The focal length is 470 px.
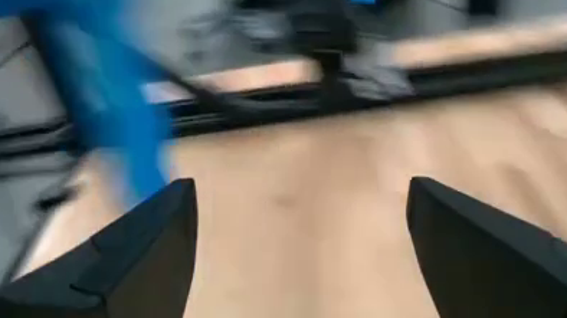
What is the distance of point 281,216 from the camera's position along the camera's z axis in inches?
19.58

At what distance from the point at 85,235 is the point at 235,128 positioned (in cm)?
23.7

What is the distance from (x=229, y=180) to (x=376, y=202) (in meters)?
0.175

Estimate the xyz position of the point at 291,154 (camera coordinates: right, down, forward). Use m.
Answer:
(0.009, -0.006, 0.578)

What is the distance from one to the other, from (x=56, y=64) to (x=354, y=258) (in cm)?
45.0

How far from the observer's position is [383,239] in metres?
0.451

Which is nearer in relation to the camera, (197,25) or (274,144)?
(274,144)

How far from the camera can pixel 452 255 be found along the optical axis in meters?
0.089

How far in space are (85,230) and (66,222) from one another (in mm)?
35

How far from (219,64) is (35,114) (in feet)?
3.257

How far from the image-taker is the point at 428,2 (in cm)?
264.7

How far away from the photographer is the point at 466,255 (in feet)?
0.277

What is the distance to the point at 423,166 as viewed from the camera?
0.522m

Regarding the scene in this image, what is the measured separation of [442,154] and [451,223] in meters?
0.467

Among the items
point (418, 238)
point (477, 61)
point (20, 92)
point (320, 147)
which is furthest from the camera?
point (20, 92)

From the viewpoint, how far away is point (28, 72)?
9.259 ft

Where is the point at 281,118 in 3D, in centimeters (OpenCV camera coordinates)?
(-0.4, -5.6, 63.8)

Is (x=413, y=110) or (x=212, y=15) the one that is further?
(x=212, y=15)

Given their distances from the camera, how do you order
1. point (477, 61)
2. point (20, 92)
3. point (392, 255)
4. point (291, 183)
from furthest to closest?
point (20, 92), point (477, 61), point (291, 183), point (392, 255)

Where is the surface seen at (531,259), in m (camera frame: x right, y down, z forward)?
(0.036, 0.015, 0.071)

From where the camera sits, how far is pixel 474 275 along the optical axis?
0.270 ft

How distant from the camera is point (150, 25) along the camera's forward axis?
10.260ft

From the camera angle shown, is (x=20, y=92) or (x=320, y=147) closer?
(x=320, y=147)
